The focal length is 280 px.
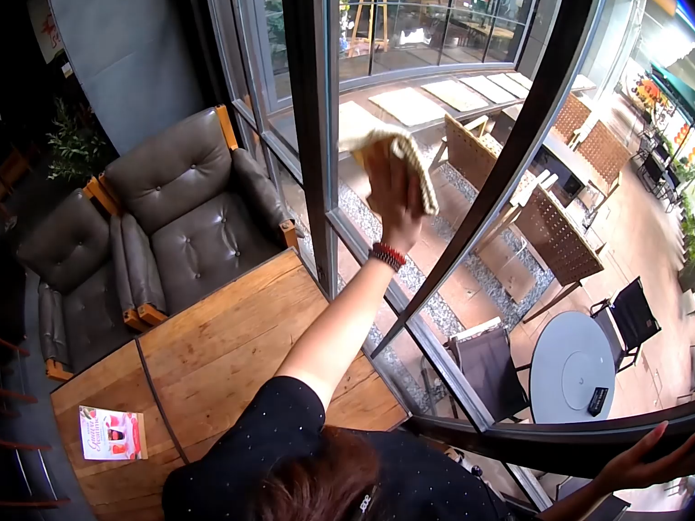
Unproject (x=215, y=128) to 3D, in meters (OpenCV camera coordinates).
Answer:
(-0.548, -0.554, 0.987)

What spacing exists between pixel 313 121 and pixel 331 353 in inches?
16.63

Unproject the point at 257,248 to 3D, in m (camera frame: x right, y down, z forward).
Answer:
(-0.384, -0.051, 1.162)

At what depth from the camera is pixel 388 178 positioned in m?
0.379

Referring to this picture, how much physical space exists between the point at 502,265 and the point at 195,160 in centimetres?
200.9

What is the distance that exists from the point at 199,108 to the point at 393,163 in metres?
1.115

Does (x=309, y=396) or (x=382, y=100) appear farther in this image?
(x=382, y=100)

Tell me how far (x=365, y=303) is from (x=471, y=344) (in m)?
1.146

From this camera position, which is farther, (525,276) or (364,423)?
(525,276)

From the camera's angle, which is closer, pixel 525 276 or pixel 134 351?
pixel 134 351

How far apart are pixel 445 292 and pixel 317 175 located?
4.475 ft

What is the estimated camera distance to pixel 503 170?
8.29 inches

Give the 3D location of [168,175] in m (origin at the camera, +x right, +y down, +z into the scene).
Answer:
(-0.769, -0.367, 0.989)

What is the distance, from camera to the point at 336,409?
64.2cm

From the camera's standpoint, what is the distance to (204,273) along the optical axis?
103.9 cm

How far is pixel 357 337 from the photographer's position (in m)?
0.361

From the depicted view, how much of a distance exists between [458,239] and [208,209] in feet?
3.990

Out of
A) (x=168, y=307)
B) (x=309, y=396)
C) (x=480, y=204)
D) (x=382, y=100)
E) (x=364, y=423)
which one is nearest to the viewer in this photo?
(x=480, y=204)

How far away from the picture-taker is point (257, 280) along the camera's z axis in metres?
0.820

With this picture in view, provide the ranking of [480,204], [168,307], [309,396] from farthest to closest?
[168,307], [309,396], [480,204]

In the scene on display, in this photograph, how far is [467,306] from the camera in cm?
169.8

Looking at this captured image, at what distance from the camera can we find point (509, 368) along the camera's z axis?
3.945 feet

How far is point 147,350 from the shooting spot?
66.6 centimetres
